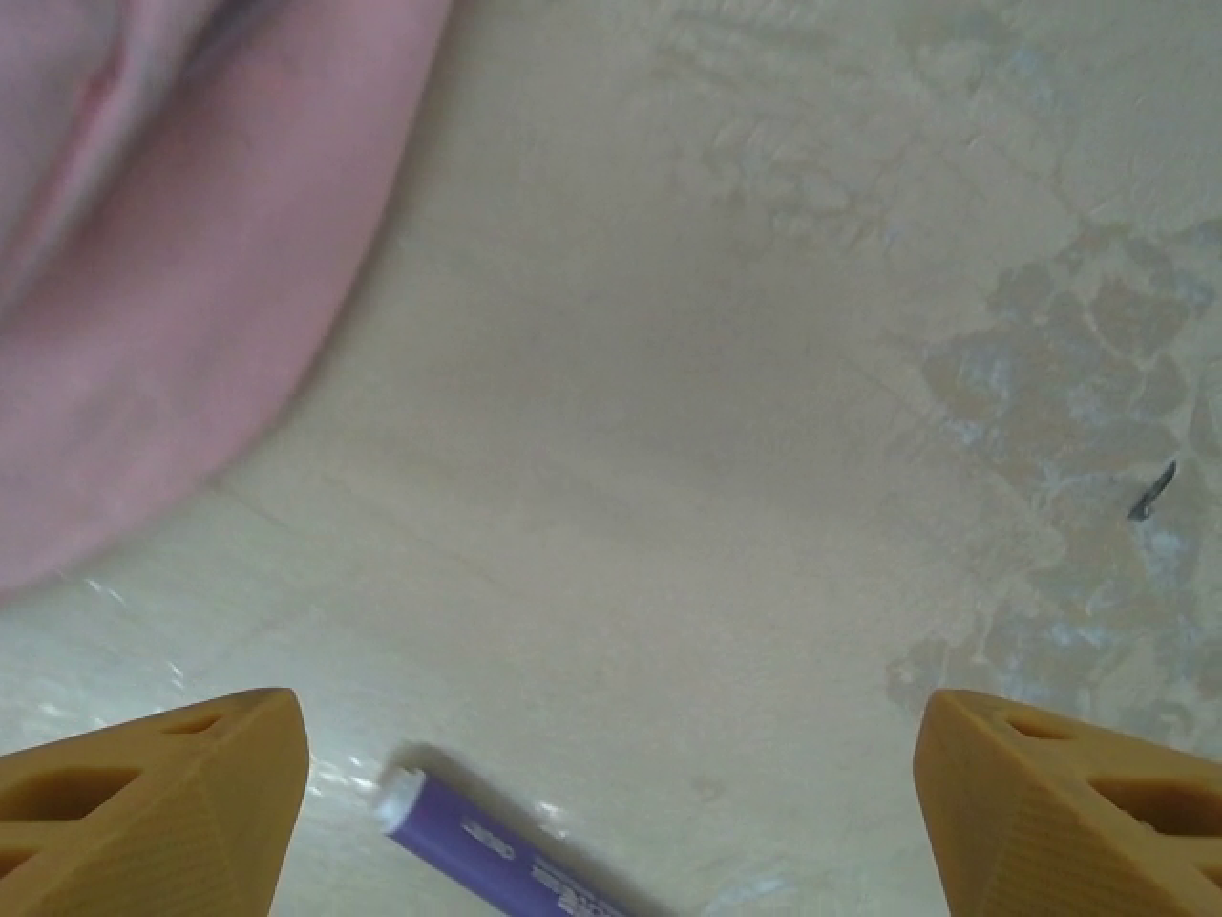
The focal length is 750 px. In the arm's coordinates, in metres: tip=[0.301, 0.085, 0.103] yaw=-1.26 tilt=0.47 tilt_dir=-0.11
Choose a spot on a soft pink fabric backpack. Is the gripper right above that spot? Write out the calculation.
Soft pink fabric backpack: at (201, 151)
Spot straight below the gripper: (537, 579)
Error right in the image ≈ -0.072 m
Error up in the image ≈ 0.096 m
Image right, in the arm's axes = (cos(yaw), sin(yaw)) = (cos(-1.26), sin(-1.26)) = (0.306, -0.952)
Image up, in the arm's axes = (-sin(yaw), cos(yaw)) = (0.952, 0.306)
Move = error right × image right + error up × image up = -0.072 × (0.306, -0.952) + 0.096 × (0.952, 0.306) = (0.069, 0.098) m
Target = tip + move = (0.301, 0.085) + (0.069, 0.098) = (0.370, 0.183) m
Length of the move = √(0.069² + 0.098²) = 0.120 m
Lined up (within 0.02 m)? 0.120 ≥ 0.02, so no
